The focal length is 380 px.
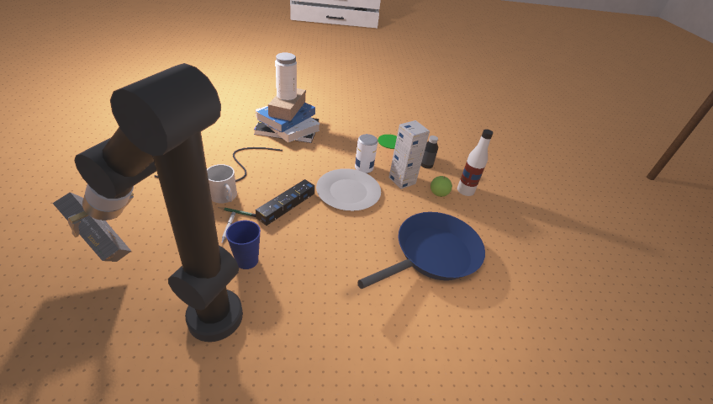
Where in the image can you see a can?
[366, 153]

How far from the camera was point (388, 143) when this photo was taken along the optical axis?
4.797 feet

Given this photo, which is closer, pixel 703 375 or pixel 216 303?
pixel 216 303

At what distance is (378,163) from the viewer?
1.363 metres

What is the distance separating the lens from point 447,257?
3.468 ft

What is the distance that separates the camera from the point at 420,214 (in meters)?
1.120

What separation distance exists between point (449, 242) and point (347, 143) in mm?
568

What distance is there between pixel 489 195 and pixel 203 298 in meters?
0.965

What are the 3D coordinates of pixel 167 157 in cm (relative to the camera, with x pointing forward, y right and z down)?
(51.5, -25.6, -6.0)

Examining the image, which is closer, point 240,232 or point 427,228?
point 240,232

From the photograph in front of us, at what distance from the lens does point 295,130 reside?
1.370 m

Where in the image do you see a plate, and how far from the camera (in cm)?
[348,189], 123.0 cm

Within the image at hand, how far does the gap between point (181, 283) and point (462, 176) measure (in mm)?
903

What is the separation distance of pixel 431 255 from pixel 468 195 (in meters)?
0.325

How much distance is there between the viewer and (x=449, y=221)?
1128 millimetres

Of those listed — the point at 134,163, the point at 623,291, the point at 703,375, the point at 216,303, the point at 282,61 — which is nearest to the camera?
the point at 134,163

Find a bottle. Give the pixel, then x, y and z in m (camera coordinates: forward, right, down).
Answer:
[430,152], at (1.326, 0.257, -0.172)

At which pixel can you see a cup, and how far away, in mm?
[245, 235], 963 mm

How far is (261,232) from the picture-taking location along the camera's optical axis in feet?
3.474

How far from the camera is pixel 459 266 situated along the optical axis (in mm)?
1036

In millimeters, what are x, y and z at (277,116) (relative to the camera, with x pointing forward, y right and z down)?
(1355, -283, -304)
